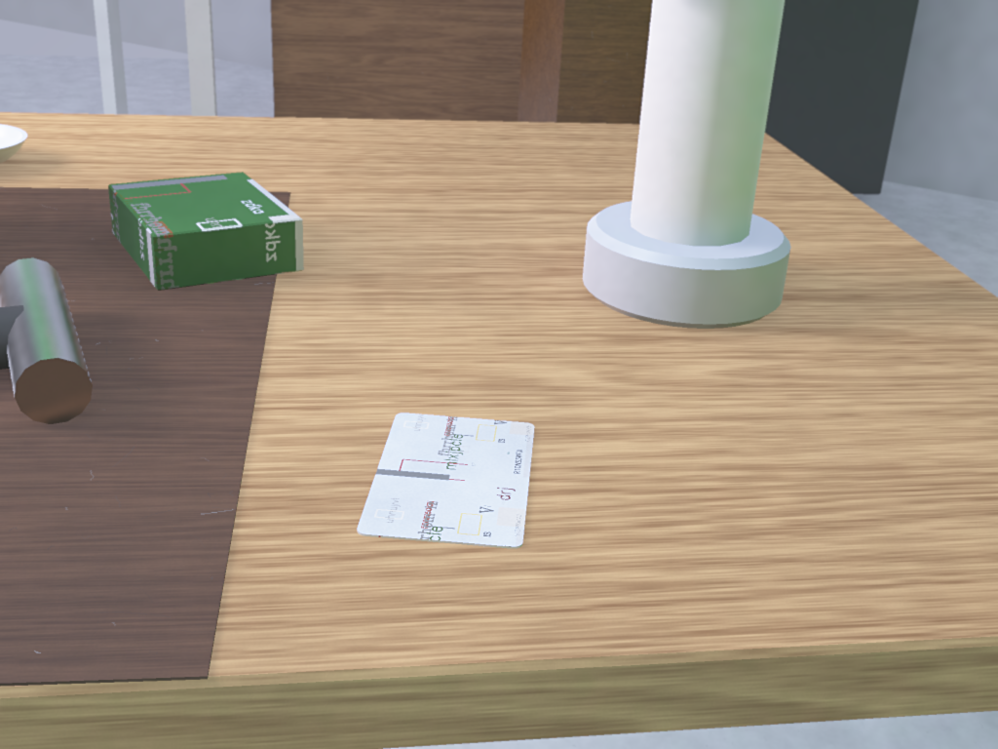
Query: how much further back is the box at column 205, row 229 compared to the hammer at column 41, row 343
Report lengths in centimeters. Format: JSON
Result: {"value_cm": 12}
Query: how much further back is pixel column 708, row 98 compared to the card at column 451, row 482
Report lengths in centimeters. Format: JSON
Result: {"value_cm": 11}
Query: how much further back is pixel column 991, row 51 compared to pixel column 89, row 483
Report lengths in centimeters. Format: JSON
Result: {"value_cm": 296}
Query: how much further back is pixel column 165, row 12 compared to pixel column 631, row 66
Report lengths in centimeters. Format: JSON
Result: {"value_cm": 279}
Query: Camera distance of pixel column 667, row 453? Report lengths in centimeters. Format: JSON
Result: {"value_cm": 43}
